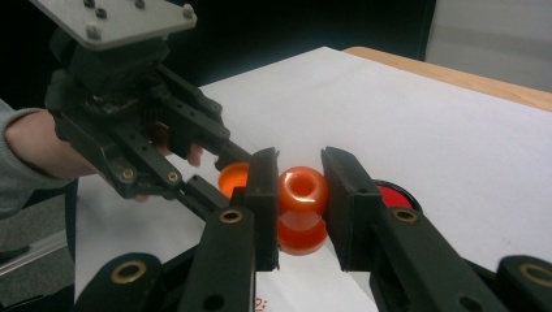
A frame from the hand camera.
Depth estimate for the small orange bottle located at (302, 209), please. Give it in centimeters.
9.1

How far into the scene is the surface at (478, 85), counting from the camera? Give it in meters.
0.429

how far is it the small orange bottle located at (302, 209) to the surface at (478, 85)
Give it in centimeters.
47.2

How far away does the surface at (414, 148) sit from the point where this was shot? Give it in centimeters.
30.0

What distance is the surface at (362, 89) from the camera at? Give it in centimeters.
42.8

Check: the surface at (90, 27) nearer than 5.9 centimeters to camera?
No

